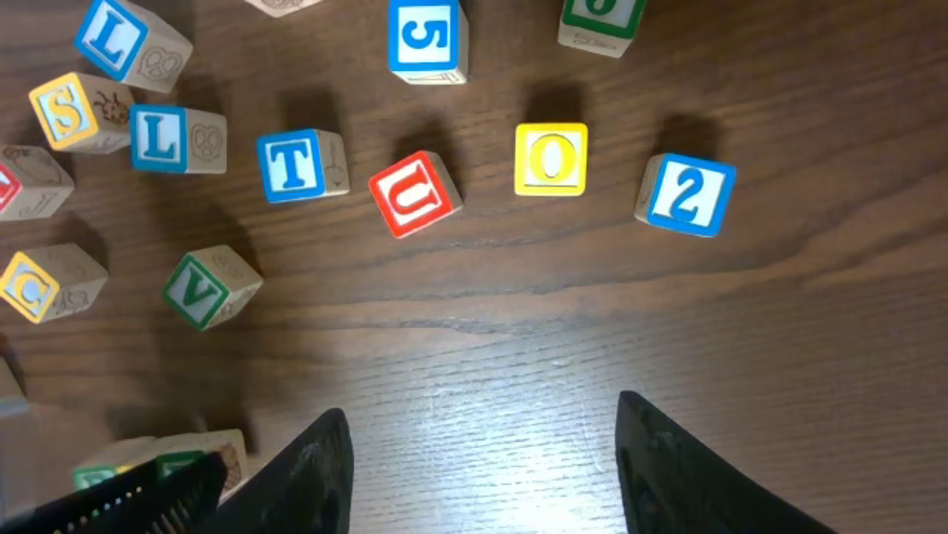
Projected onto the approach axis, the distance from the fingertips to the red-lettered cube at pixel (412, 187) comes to 5.3 inches.
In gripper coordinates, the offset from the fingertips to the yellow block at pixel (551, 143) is 1.3 inches to the right, 1.3 inches up and 5.2 inches forward.
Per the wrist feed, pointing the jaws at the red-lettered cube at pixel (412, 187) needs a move up.
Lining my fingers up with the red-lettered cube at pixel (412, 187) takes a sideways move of 1.0 inches to the left.
